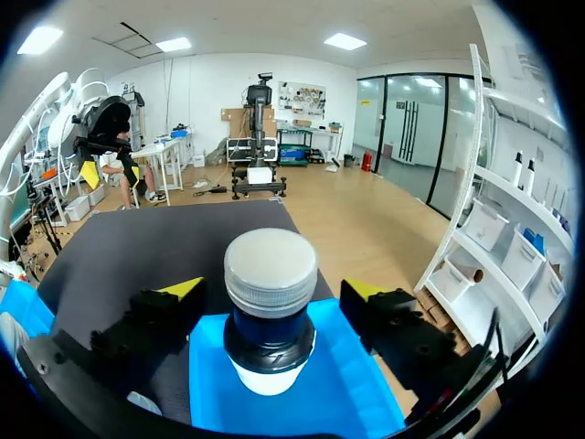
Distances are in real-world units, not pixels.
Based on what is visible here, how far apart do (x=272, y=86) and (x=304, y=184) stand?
2438mm

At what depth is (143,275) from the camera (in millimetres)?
283

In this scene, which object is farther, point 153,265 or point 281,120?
point 281,120

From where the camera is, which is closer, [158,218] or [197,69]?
[158,218]

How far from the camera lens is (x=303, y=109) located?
154.76 inches

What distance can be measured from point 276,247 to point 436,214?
3.338 metres

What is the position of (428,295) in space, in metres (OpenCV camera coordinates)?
(1.057, 0.591, 1.004)

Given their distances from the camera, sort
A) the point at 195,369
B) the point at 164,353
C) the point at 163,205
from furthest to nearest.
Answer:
1. the point at 163,205
2. the point at 195,369
3. the point at 164,353

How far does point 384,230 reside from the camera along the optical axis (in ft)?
6.349

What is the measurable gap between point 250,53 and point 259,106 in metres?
2.447

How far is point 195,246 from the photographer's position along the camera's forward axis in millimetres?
379

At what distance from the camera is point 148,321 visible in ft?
0.180

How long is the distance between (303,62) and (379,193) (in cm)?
331.5

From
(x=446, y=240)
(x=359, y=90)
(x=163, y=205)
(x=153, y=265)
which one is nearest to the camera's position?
(x=153, y=265)

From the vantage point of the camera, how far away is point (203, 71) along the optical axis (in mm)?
3013

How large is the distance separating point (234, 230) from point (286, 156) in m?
3.670

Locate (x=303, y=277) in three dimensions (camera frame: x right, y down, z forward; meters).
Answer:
(0.008, 0.023, 0.066)

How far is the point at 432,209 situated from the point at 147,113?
5.882 meters

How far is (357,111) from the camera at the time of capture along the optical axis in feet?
13.337

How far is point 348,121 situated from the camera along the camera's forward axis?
13.916 feet

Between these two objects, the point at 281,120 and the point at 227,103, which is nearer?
the point at 227,103

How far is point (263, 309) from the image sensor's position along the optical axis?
0.214 feet

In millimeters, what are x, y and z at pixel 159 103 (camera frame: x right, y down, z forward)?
(-2648, -2393, 3062)
